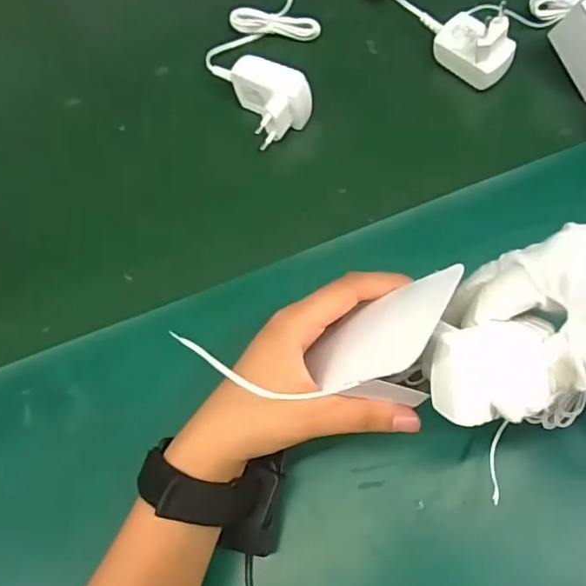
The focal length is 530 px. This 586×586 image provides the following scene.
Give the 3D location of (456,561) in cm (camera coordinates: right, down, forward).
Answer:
(10.4, 17.1, 30.8)

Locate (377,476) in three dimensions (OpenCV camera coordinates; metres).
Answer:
(0.057, 0.121, 0.333)

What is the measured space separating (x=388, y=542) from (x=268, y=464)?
3.67 inches

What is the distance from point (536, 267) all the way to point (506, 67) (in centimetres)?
30.0

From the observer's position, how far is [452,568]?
0.307m

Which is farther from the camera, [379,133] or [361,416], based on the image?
[379,133]

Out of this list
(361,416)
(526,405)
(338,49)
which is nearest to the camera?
(526,405)

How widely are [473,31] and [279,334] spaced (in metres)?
0.326

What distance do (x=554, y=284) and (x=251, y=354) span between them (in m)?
0.155

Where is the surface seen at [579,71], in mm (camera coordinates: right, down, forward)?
(234, -177, 421)

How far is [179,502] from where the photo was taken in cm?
26.6

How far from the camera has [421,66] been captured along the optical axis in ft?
1.563

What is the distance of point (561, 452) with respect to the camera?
315 millimetres

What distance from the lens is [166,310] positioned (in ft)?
1.317

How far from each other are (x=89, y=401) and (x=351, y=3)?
1.332 feet

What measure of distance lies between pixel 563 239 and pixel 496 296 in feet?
0.124

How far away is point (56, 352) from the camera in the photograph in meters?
0.403

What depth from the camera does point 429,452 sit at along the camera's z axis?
33.2 cm

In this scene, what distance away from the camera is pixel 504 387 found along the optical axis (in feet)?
0.703

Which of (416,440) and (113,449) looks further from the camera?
(113,449)

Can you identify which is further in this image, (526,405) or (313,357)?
(313,357)

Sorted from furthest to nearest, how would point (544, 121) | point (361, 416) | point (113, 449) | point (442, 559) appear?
point (544, 121) → point (113, 449) → point (442, 559) → point (361, 416)

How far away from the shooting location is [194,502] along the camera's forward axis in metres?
0.272
